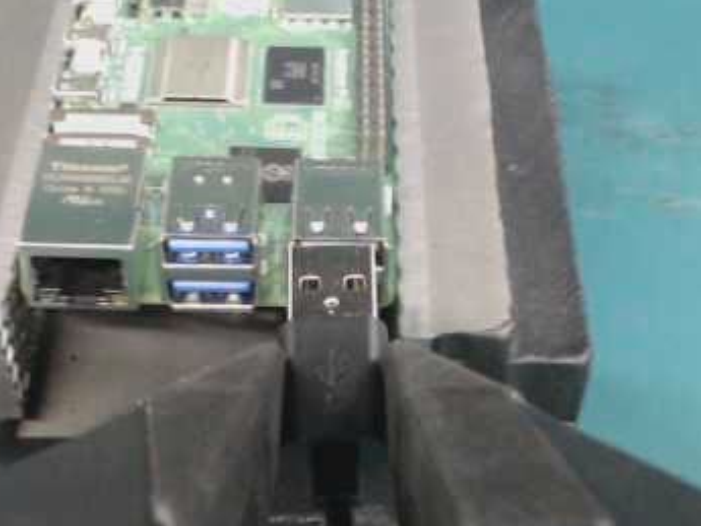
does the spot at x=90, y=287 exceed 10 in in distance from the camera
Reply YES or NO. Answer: NO.
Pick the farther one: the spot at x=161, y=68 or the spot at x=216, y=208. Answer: The spot at x=161, y=68.
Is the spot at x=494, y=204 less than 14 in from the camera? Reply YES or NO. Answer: YES.
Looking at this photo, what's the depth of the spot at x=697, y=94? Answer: 13.0 in.
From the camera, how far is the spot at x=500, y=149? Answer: 9.2 in.
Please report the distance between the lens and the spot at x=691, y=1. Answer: 14.3 in.
